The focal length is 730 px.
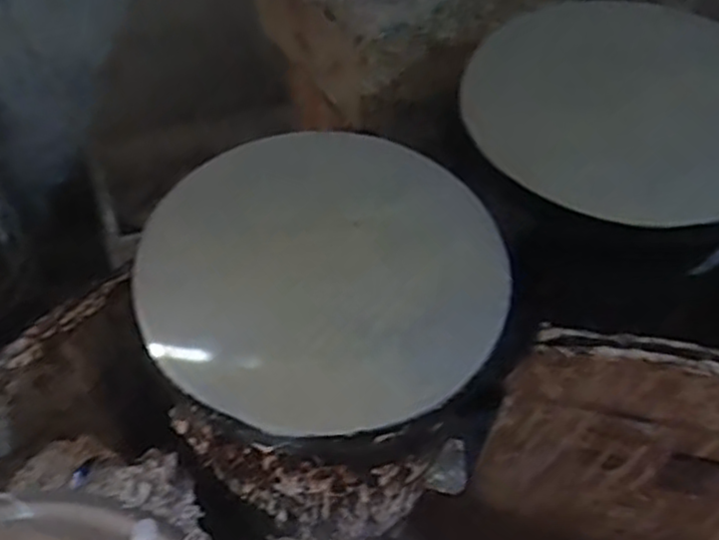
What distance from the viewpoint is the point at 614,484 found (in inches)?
49.14

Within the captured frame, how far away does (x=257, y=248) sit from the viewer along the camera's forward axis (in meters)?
0.776

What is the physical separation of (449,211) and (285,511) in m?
0.418

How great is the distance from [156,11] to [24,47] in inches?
11.73

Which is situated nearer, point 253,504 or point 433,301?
point 433,301

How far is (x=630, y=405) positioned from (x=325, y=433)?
1.615 ft

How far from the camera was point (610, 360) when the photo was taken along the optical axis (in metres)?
0.861

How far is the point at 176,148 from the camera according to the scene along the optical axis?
71.37 inches

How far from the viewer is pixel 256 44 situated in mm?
1733

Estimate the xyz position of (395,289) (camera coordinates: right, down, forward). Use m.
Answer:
(0.036, 0.022, 0.777)

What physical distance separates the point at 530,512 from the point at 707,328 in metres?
0.544

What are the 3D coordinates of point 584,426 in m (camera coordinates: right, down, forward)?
(0.323, 0.229, 1.085)

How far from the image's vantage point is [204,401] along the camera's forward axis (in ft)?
2.228

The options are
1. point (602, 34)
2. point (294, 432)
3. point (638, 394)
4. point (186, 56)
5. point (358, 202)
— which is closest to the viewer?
point (294, 432)

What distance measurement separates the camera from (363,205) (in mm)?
832

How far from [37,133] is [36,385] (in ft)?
2.786

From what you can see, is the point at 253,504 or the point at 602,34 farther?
the point at 602,34

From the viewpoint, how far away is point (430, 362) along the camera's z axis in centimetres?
72.9

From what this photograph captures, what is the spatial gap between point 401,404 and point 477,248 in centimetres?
21.1

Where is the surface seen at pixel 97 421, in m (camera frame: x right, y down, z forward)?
(-0.433, 0.250, 1.157)

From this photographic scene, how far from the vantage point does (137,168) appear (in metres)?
1.795

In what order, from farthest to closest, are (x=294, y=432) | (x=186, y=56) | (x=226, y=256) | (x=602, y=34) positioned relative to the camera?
(x=186, y=56) → (x=602, y=34) → (x=226, y=256) → (x=294, y=432)

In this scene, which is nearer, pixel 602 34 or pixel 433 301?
pixel 433 301
